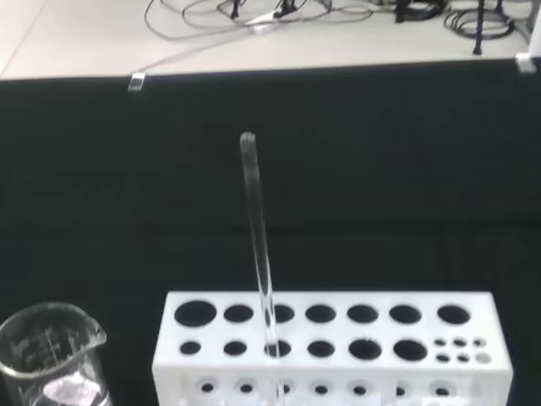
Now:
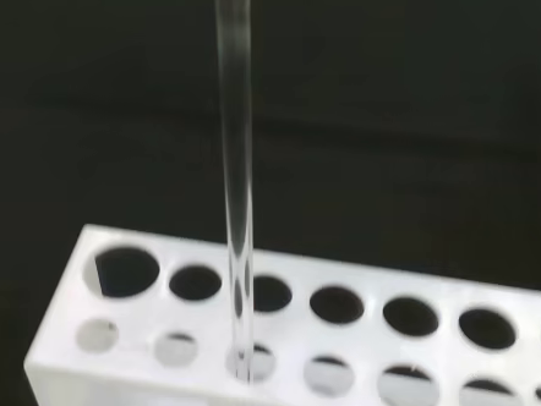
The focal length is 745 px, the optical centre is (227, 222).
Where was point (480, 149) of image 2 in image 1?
[406, 228]
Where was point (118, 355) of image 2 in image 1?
[202, 354]
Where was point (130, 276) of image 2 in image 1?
hidden
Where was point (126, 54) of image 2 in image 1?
[158, 197]
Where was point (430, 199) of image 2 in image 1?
[377, 263]
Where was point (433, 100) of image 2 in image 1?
[372, 201]
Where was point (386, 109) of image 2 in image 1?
[341, 210]
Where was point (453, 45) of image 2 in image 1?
[380, 163]
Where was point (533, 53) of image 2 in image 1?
[435, 162]
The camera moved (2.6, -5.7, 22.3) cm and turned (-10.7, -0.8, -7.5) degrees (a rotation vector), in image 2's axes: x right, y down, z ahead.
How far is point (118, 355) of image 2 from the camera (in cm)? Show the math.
Same point in image 1: (202, 354)
Lens distortion: small
With the camera's turn undone = (202, 354) rotated by (10.7, 0.8, 7.5) degrees = (205, 210)
Disparity in y = 210 - 355 = -145 px
Pixels from centre = 210 - 222 = -12 px
Depth = (focal length * move down - pixels from centre * move ahead) / disparity = (745 * (-5.7) - (-12) * 22.3) / (-145) = (-4246.5 - (-267.6)) / (-145) = -3978.9 / (-145) = 27.4 cm
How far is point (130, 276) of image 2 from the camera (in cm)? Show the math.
Same point in image 1: hidden, so can't triangulate
Depth ≈ 41.1 cm
